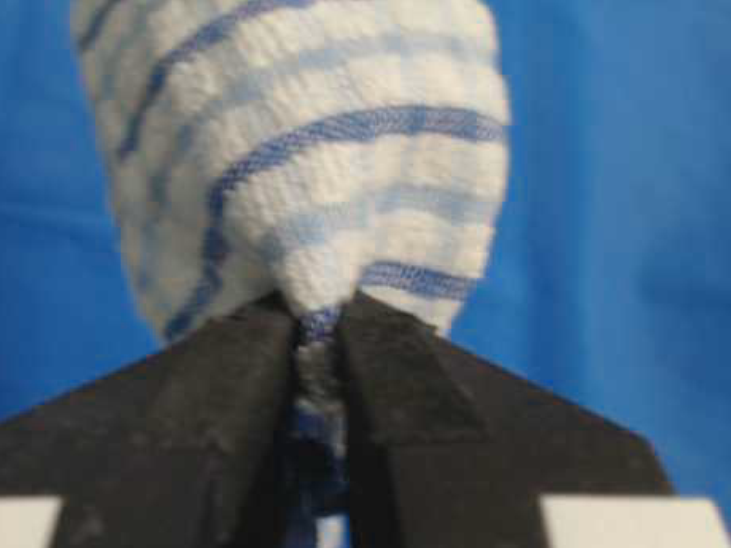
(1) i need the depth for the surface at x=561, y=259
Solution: 20.3 in.
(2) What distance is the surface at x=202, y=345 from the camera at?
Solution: 5.0 in.
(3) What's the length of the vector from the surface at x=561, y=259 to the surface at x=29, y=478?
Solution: 17.6 in.
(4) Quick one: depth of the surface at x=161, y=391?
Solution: 4.2 in.
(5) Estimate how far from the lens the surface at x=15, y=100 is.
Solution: 20.0 in.
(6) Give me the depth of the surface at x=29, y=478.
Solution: 3.4 in.
